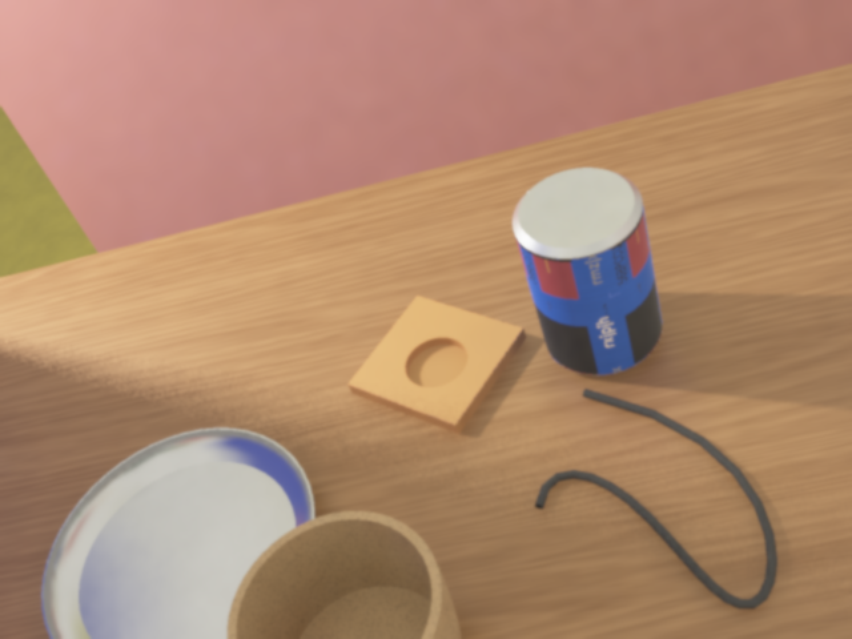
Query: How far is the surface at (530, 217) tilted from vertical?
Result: Approx. 90°.
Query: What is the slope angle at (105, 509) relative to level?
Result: Approx. 25°.
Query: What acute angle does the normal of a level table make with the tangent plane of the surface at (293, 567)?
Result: Approx. 3°.
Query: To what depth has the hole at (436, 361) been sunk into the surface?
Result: Approx. 0.7 centimeters.
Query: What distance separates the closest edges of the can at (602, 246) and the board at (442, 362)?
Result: Approx. 1.3 centimeters.
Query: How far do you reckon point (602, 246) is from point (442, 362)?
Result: Approx. 15.9 centimeters.
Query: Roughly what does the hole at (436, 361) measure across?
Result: Approx. 4.2 centimeters.
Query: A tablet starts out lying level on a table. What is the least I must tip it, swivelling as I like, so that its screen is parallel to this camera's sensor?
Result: Approx. 45°.
